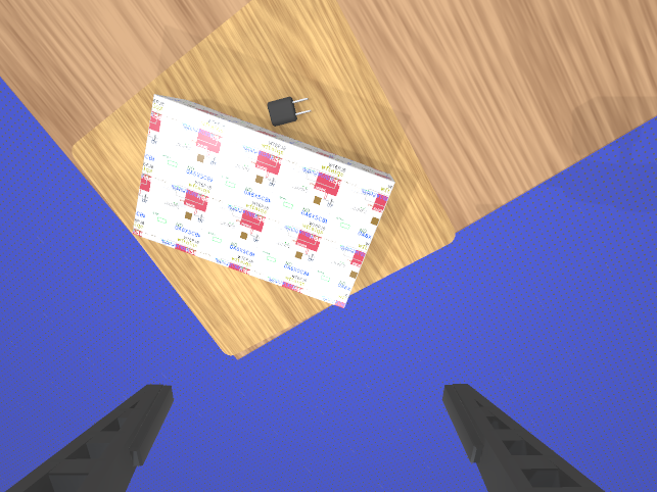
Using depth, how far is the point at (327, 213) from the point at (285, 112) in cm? 13 cm
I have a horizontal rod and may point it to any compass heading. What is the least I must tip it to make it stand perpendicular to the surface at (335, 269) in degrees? 90 degrees
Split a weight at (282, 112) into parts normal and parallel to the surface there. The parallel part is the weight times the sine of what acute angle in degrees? 1 degree
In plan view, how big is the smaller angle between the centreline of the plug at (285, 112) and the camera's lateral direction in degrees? 13 degrees
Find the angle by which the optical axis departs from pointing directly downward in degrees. 17 degrees
